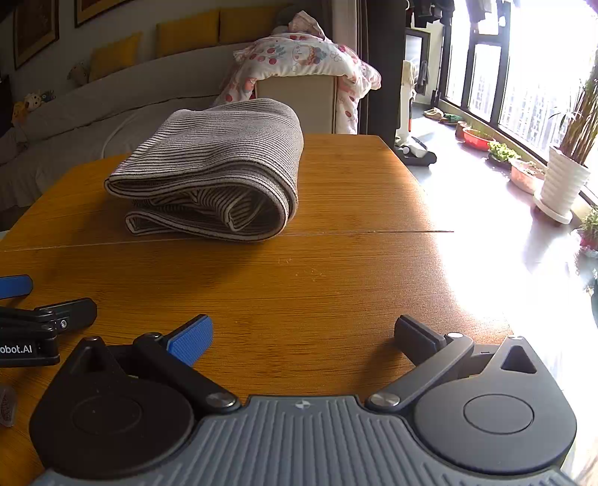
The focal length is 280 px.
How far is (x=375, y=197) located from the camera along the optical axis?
27.1 cm

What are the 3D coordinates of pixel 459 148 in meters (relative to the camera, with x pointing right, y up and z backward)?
(1.377, 0.927, -2.049)

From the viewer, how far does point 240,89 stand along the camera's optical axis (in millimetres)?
683

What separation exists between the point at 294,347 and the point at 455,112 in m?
3.611

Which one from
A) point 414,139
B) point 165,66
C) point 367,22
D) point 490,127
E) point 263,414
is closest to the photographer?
point 263,414

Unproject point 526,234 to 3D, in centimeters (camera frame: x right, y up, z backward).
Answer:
(120.8, 10.6, -114.9)

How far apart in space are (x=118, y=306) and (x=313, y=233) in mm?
163

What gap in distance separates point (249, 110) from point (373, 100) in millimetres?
1095

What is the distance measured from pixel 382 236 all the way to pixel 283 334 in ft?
0.392

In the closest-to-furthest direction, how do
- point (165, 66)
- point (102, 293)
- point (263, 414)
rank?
1. point (263, 414)
2. point (102, 293)
3. point (165, 66)

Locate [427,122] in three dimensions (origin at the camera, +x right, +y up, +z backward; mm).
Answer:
(1384, 1463, -2635)

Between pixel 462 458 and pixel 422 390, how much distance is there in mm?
26

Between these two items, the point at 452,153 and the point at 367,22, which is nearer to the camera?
the point at 367,22

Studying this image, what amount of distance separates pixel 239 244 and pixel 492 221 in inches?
58.32

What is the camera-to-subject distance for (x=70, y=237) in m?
0.227

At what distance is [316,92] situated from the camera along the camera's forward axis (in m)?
0.722

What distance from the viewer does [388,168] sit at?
1.074 feet

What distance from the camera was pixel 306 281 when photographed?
0.188 metres

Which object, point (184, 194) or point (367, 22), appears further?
point (367, 22)

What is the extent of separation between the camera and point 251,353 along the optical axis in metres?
0.146

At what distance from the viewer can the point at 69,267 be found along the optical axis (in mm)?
193

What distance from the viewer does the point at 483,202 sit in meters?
1.381
